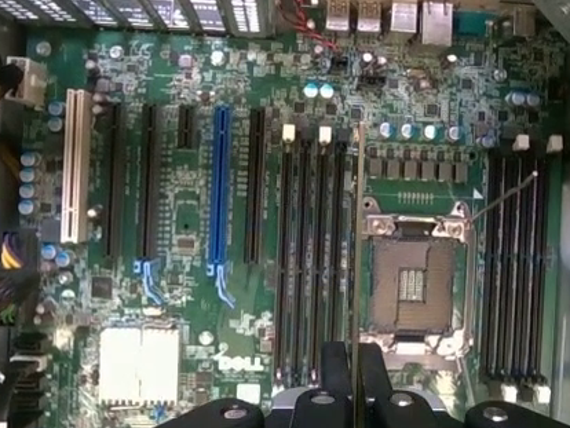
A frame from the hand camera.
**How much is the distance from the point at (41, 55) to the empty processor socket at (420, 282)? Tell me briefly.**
Somewhere around 26.0 cm.

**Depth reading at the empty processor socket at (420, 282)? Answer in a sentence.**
That's 32.4 cm.

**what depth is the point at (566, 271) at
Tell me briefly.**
Roughly 32.0 cm.

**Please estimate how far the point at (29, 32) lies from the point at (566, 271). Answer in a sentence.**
It's about 34.9 cm.

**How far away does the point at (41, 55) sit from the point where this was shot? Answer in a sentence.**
It's about 31.6 cm away.

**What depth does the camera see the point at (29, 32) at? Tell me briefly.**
Around 31.6 cm.

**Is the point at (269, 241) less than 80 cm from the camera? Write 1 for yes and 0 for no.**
1

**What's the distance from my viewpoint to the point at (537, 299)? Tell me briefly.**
32.5 cm from the camera.

